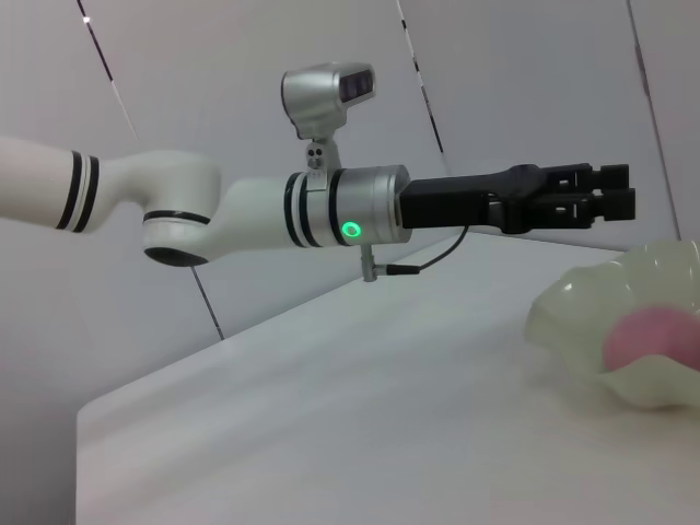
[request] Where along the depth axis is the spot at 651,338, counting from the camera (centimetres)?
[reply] 43.3
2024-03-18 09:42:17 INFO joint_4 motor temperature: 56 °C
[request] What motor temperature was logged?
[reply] 56 °C
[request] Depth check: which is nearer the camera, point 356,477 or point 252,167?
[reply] point 356,477
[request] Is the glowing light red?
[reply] No, it's green.
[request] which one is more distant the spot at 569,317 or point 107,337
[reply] point 107,337
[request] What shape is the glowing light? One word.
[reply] Ring
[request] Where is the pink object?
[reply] The pink object is in the pale, wavy-edged bowl.
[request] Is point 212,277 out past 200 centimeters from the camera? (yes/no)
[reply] No.
